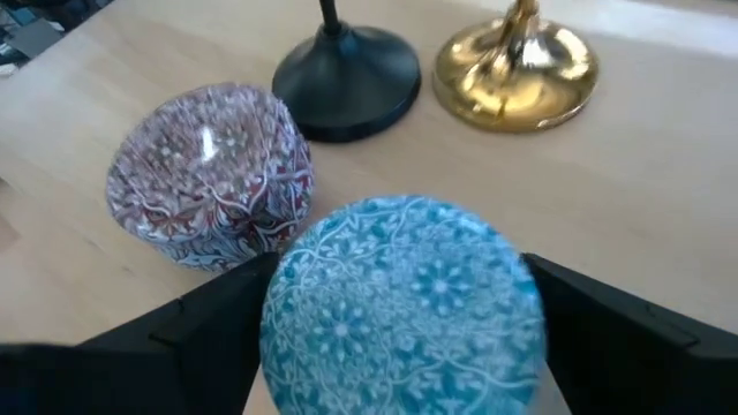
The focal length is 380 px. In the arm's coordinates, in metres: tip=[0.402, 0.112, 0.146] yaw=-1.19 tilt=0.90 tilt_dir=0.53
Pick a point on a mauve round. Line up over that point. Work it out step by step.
Mauve round: pixel (213, 173)
Where the gripper would land: (403, 268)
Error right in the picture ≈ -0.052 m
Error up in the picture ≈ 0.024 m
Picture right, in the arm's axes = (cos(yaw), sin(yaw)) = (cos(-1.19), sin(-1.19)) = (0.372, -0.928)
Picture up, in the arm's axes = (-sin(yaw), cos(yaw)) = (0.928, 0.372)
Move = error right × picture right + error up × picture up = -0.052 × (0.372, -0.928) + 0.024 × (0.928, 0.372) = (0.003, 0.057) m
Target = tip + move = (0.402, 0.112) + (0.003, 0.057) = (0.405, 0.169) m
Length of the move = √(0.003² + 0.057²) = 0.057 m
Lined up to begin with (within 0.02 m)? 0.057 ≥ 0.02, so no
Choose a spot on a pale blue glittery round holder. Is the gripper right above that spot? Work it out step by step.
Pale blue glittery round holder: pixel (404, 304)
Where the gripper would land: (403, 268)
Error right in the picture ≈ 0.001 m
Error up in the picture ≈ -0.018 m
Picture right, in the arm's axes = (cos(yaw), sin(yaw)) = (cos(-1.19), sin(-1.19)) = (0.372, -0.928)
Picture up, in the arm's axes = (-sin(yaw), cos(yaw)) = (0.928, 0.372)
Move = error right × picture right + error up × picture up = 0.001 × (0.372, -0.928) + (-0.018) × (0.928, 0.372) = (-0.016, -0.008) m
Target = tip + move = (0.402, 0.112) + (-0.016, -0.008) = (0.386, 0.104) m
Length of the move = √((-0.016)² + (-0.008)²) = 0.018 m
Lined up (within 0.02 m)? 0.018 < 0.02, so yes
